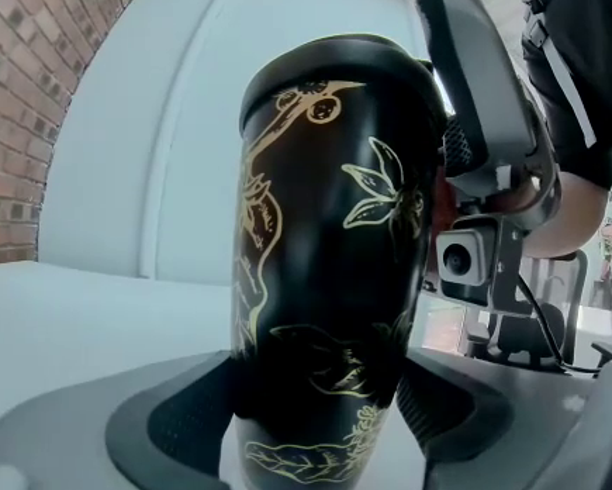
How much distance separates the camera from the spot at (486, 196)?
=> approx. 10.0 cm
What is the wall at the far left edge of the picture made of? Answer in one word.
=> Brick
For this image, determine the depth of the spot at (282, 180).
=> approx. 7.4 cm
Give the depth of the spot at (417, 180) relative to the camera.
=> approx. 7.6 cm
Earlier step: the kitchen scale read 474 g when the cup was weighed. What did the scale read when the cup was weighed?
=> 474 g
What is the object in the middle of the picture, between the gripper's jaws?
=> It is a black tumbler with a lid and gold plant designs.
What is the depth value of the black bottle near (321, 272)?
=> approx. 7.1 cm
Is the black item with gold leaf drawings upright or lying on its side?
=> It is upright.
